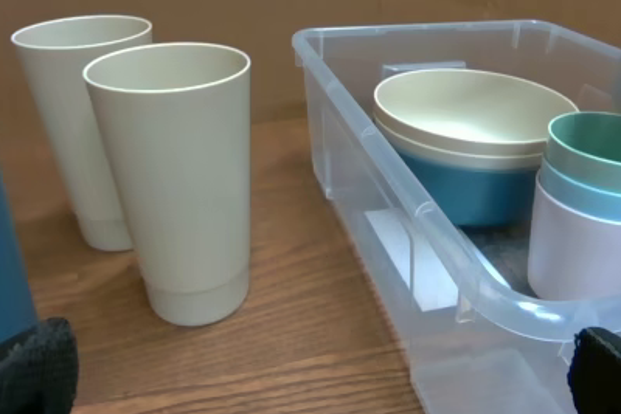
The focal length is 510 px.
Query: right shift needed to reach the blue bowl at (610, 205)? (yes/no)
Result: Yes.
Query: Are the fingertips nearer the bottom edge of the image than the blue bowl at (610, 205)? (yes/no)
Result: Yes.
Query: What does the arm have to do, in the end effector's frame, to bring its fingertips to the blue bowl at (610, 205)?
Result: Right by 156 mm, down by 69 mm, forward by 168 mm.
